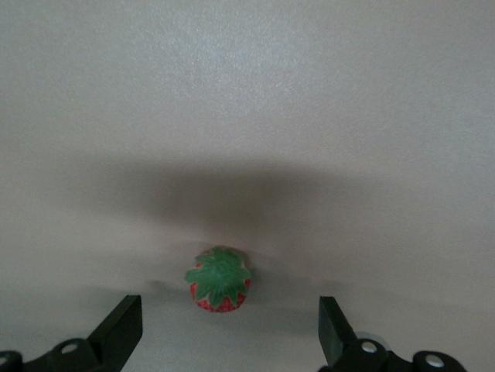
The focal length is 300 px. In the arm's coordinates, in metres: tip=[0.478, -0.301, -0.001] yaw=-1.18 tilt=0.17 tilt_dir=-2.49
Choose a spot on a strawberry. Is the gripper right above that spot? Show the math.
Strawberry: at (220, 278)
Spot straight below the gripper: (231, 297)
Error right in the picture ≈ -0.004 m
Error up in the picture ≈ 0.024 m
Picture right, in the arm's axes = (cos(yaw), sin(yaw)) = (cos(-1.18), sin(-1.18)) = (0.381, -0.925)
Picture up, in the arm's axes = (-sin(yaw), cos(yaw)) = (0.925, 0.381)
Move = error right × picture right + error up × picture up = -0.004 × (0.381, -0.925) + 0.024 × (0.925, 0.381) = (0.021, 0.013) m
Target = tip + move = (0.478, -0.301) + (0.021, 0.013) = (0.499, -0.288) m
Length of the move = √(0.021² + 0.013²) = 0.025 m
Lined up (within 0.02 m)? 0.025 ≥ 0.02, so no
